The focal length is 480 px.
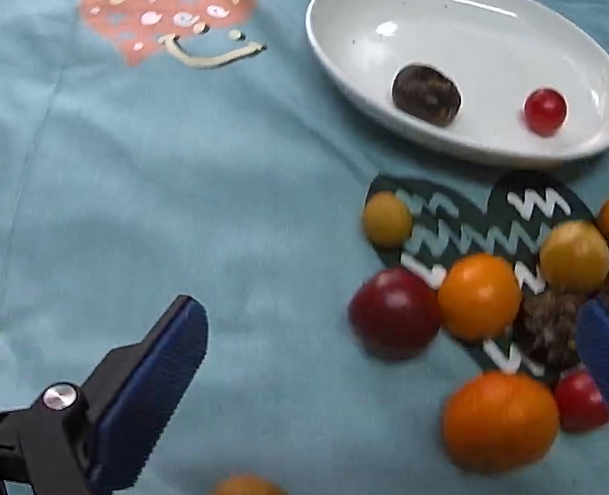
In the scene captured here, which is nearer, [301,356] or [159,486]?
[159,486]

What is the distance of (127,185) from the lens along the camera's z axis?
247 mm

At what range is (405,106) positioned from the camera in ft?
0.91

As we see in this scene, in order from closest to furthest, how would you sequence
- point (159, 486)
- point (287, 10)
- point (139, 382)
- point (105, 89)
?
point (139, 382) < point (159, 486) < point (105, 89) < point (287, 10)

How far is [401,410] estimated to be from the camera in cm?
19.0

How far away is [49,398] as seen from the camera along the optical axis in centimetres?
7.6

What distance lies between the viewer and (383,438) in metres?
0.18

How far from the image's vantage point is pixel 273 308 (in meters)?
0.21

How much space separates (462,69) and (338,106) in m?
0.12

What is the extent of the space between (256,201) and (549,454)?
190mm

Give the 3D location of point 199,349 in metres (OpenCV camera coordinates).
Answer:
(-0.028, 0.027, 0.120)

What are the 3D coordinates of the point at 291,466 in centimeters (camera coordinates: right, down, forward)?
(-0.8, 8.7, 17.5)

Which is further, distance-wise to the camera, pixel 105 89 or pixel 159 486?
pixel 105 89

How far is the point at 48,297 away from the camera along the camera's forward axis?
0.680ft

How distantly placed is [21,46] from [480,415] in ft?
1.27

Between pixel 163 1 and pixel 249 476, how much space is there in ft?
1.18

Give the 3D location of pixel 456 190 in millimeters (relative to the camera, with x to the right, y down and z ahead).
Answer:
(87, -32, 262)

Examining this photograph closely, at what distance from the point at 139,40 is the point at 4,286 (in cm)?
21.2

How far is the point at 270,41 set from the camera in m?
0.34

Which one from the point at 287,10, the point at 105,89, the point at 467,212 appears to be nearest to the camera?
the point at 467,212

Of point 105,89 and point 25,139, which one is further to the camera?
point 105,89

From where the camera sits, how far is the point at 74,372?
7.43 inches

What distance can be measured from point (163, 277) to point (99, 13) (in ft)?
0.83
